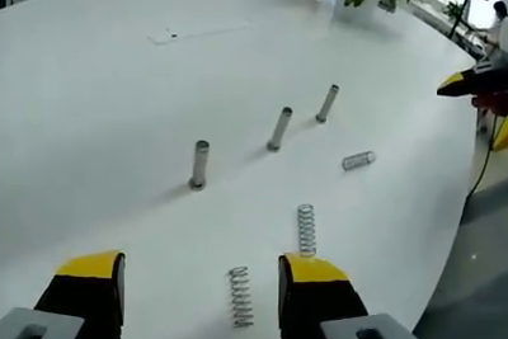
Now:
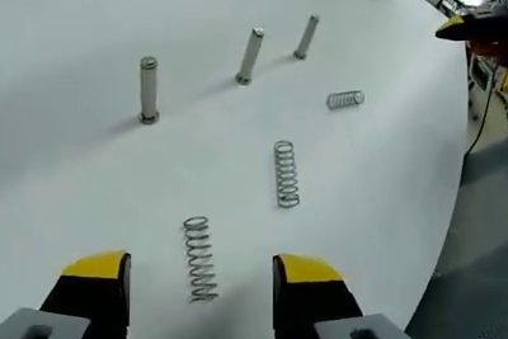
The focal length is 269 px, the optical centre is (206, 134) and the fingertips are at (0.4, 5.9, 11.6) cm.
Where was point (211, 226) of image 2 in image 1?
[249, 273]
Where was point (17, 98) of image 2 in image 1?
[69, 159]
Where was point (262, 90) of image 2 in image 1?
[289, 155]
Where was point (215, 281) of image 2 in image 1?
[252, 313]
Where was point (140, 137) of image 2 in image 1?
[189, 203]
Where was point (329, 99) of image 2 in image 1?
[344, 162]
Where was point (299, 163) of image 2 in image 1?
[317, 220]
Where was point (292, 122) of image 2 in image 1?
[313, 184]
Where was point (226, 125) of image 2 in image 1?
[259, 189]
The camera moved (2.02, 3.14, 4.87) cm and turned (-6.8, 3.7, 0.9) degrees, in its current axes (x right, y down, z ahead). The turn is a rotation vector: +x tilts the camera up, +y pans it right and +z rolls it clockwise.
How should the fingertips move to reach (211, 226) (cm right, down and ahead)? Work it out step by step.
In image 1: (249, 273)
Lens distortion: too large to triangulate
Depth ≈ 16.8 cm
Right of the camera ≈ 0.3 cm
Down from the camera ≈ 6.0 cm
Offset = (right, down, depth) - fingertips = (0.3, 6.0, 16.8) - (0.4, 5.9, 11.6) = (-0.1, 0.1, 5.2) cm
Between the fingers? no
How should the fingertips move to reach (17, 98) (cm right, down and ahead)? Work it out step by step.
In image 1: (69, 159)
Lens distortion: too large to triangulate
Depth ≈ 21.0 cm
Right of the camera ≈ -18.2 cm
Down from the camera ≈ -3.5 cm
Offset = (right, down, depth) - fingertips = (-18.2, -3.5, 21.0) - (0.4, 5.9, 11.6) = (-18.6, -9.4, 9.4) cm
Between the fingers? no
